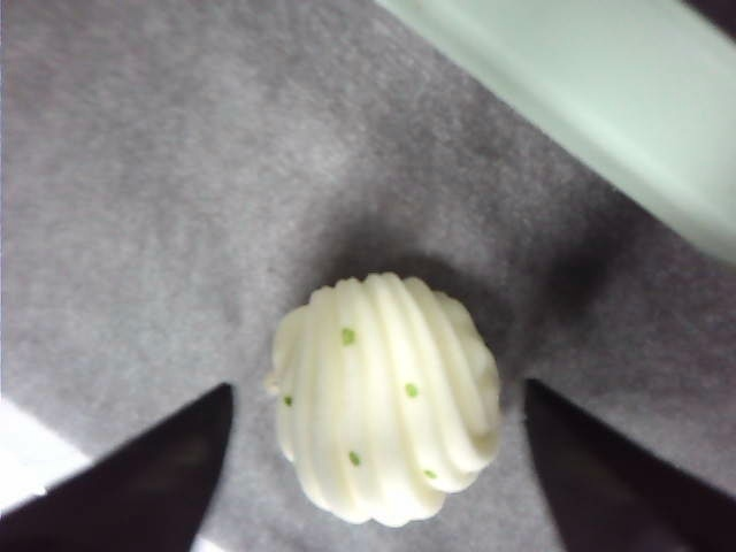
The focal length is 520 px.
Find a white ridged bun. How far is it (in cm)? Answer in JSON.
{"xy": [385, 397], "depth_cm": 10.2}
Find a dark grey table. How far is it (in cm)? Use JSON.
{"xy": [138, 173], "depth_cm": 13.0}
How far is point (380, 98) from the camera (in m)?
0.118
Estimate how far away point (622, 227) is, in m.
0.117
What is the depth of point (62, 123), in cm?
13.0
